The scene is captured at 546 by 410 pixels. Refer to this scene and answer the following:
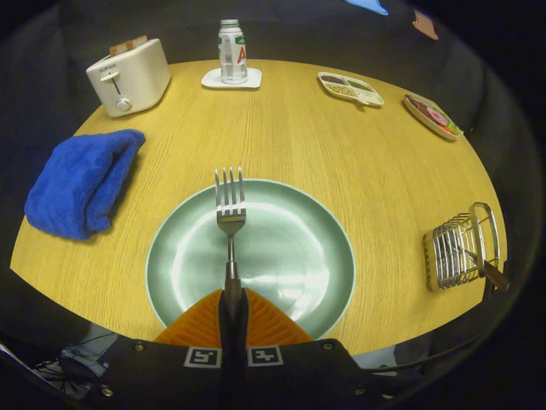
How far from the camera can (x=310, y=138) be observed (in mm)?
301

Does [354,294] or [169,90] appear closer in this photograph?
[354,294]

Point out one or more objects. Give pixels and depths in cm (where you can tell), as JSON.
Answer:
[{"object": "fork", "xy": [230, 208]}, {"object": "green plate", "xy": [326, 228], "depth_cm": 20.3}, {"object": "wire cutlery holder", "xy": [454, 251]}, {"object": "bottle", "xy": [232, 51]}]

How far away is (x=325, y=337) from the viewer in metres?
0.168

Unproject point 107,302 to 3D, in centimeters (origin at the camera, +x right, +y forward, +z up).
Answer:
(-17.3, 15.1, -12.3)

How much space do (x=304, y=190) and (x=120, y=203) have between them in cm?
23.1

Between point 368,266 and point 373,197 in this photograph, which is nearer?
point 368,266

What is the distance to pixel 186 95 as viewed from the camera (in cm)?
34.4

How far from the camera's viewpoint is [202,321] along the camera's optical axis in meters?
0.090

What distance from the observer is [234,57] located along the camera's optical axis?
0.303 metres

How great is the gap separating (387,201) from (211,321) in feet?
0.865

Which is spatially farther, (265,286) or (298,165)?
(298,165)

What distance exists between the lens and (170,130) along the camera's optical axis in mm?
287

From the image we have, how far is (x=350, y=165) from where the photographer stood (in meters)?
0.283

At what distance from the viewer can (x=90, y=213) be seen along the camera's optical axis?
157 millimetres

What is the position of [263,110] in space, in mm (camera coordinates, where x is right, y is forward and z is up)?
(-10, 327, 185)

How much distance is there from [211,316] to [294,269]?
0.356 feet
